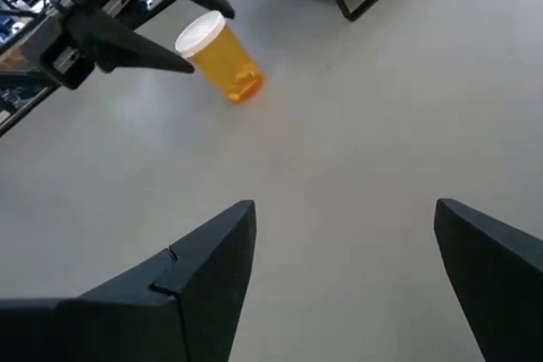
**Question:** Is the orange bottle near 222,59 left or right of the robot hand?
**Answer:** Left

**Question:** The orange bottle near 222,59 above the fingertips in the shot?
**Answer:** Yes

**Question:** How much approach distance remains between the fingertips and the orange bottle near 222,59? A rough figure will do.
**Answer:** 20 cm

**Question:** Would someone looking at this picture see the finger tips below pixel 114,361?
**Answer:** No

